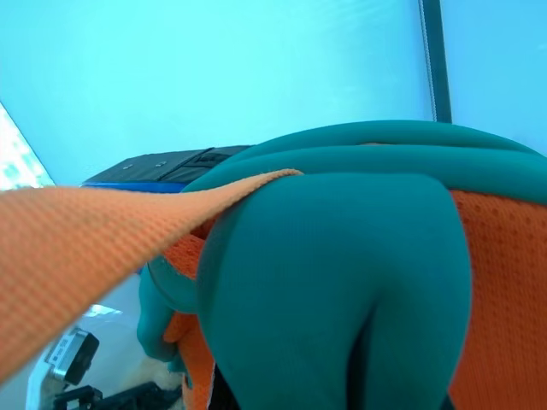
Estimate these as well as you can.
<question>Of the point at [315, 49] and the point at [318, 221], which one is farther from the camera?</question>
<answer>the point at [315, 49]</answer>
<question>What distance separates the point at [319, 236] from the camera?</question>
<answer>2.4 in</answer>
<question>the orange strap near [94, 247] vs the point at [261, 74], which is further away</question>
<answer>the point at [261, 74]</answer>
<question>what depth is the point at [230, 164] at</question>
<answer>3.9 in</answer>
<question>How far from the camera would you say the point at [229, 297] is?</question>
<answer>2.4 in</answer>
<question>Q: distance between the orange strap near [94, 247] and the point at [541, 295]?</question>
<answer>3.4 in</answer>
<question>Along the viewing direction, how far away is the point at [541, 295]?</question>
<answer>2.8 in</answer>
